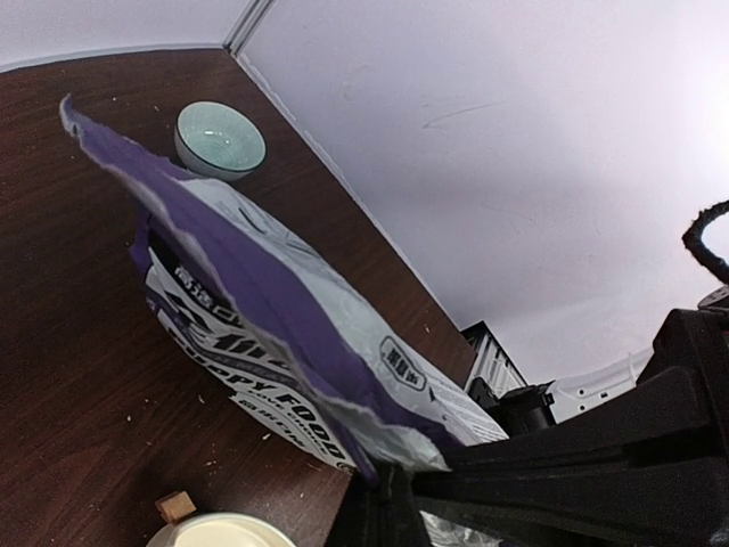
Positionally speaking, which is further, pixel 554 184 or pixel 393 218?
pixel 393 218

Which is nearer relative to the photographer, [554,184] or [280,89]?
[554,184]

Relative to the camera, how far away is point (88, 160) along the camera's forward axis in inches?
12.21

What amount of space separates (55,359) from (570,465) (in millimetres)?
329

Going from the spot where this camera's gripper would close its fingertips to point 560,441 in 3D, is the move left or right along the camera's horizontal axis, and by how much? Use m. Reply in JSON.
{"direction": "right", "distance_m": 0.043}

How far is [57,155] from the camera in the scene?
28.5 cm

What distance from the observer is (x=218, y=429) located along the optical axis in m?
0.294

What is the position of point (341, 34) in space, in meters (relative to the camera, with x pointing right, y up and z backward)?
(-0.055, 0.413, -0.542)

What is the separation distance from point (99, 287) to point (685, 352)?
1.240ft

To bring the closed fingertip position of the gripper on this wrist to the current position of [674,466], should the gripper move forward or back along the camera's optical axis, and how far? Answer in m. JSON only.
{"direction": "back", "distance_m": 0.034}

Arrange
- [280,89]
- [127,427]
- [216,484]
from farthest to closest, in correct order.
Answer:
[280,89]
[216,484]
[127,427]

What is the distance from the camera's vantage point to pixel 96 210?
29.9 cm

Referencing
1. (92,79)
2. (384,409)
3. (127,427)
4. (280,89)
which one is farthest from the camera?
(280,89)

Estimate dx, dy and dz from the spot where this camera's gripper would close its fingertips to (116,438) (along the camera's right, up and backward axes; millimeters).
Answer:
(-197, -64, -139)

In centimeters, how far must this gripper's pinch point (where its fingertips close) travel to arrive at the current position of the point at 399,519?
2.7

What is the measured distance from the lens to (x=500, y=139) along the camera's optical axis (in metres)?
0.525

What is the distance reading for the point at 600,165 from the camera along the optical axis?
0.476 meters

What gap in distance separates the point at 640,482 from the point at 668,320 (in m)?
0.059

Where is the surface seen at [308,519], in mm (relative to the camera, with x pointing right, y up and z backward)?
(-61, -214, -304)

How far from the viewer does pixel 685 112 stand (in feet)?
1.249

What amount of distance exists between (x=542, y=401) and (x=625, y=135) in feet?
1.270

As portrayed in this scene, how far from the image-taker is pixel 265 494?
0.292 meters

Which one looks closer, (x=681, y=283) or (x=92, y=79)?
(x=92, y=79)

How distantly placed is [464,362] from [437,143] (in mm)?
349

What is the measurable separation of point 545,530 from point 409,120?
1.919 feet

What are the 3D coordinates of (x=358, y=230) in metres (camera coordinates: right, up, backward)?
(-0.024, 0.081, -0.569)

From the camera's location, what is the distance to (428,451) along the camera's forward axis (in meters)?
0.086
